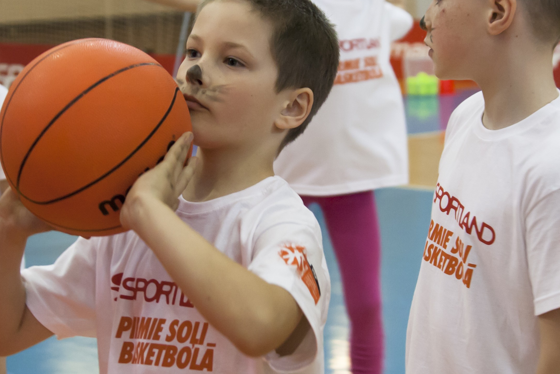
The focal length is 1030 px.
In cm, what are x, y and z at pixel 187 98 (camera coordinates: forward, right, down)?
(160, -14, -14)

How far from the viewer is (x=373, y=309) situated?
133 inches

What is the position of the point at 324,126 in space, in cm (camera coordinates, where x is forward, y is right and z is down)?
(348, 15, -20)

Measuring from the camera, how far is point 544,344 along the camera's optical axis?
159 centimetres

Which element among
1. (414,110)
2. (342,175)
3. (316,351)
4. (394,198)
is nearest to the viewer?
(316,351)

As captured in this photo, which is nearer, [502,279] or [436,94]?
[502,279]

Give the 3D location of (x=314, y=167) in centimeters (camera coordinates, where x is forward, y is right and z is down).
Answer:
(345, 11, -6)

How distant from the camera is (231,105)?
1583 mm

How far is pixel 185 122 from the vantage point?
1550mm

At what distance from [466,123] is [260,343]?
2.40ft

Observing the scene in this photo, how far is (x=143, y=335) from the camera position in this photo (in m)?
1.60

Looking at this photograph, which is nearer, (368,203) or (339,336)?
(368,203)

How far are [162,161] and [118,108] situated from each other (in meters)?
0.10

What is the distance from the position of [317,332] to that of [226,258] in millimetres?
192

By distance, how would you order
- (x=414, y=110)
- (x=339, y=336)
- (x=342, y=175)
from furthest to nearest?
1. (x=414, y=110)
2. (x=339, y=336)
3. (x=342, y=175)

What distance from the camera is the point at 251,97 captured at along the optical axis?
62.8 inches

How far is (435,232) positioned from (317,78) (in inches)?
14.6

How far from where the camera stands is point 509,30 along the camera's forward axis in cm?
173

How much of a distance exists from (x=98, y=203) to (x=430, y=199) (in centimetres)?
597

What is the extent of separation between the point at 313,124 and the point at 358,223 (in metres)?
0.36

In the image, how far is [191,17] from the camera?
384 inches

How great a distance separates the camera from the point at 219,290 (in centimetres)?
136

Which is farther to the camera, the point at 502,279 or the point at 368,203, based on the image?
the point at 368,203
